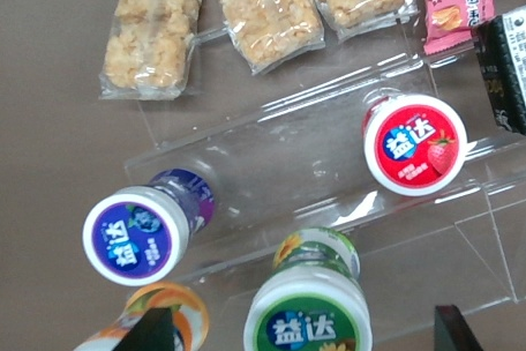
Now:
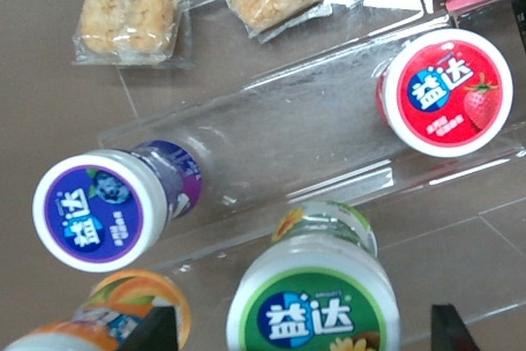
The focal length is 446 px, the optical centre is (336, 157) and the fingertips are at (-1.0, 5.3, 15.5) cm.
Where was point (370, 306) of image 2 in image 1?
[349, 321]
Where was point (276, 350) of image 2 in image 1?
out of view
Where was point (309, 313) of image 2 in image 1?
[304, 326]
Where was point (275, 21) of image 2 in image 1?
[275, 59]
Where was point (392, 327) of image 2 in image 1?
[365, 335]
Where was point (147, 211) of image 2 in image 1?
[174, 238]
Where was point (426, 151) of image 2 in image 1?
[397, 191]
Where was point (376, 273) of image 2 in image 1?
[354, 295]
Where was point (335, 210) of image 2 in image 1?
[325, 237]
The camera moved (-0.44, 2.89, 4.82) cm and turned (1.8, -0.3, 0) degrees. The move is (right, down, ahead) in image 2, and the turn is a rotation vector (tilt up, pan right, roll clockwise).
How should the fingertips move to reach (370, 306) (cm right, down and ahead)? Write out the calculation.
In image 1: (349, 321)
Lens distortion: small
Without the rotation = (349, 321) rotated by (-1.8, 0.3, 0) degrees = (352, 337)
Shift in y = 337 - 306 = 31 px
Pixels from centre = 337 - 157 = 180 px
Depth = (focal length * move down - pixels from centre * move ahead) / shift = (446 * 2.89 - 180 * 4.82) / 31 = (1288.94 - 867.6) / 31 = 421.34 / 31 = 13.6 cm
Right of the camera = (x - centre x) * depth / focal length = (370 - 336) * 13.6 / 446 = 1.0 cm
Down from the camera = (y - centre y) * depth / focal length = (306 - 157) * 13.6 / 446 = 4.5 cm
From the fingertips = (right, down, depth) - fingertips = (1.0, 4.5, 13.6) - (-1.0, 5.3, 15.5) = (2.0, -0.8, -1.9) cm
Between the fingers? maybe
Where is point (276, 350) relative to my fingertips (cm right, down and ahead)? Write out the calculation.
In image 1: out of view, so can't triangulate
Estimated depth ~ 13.8 cm
Right of the camera = (x - centre x) * depth / focal length = (276 - 336) * 13.8 / 446 = -1.9 cm
Down from the camera = (y - centre y) * depth / focal length = (350 - 157) * 13.8 / 446 = 6.0 cm
From the fingertips = (right, down, depth) - fingertips = (-1.9, 6.0, 13.8) - (-1.0, 5.3, 15.5) = (-0.9, 0.7, -1.7) cm
Between the fingers? yes
